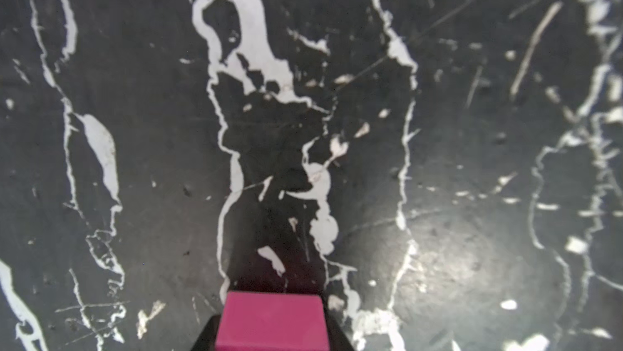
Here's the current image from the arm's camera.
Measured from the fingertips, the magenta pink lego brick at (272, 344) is 0.8 inches away.
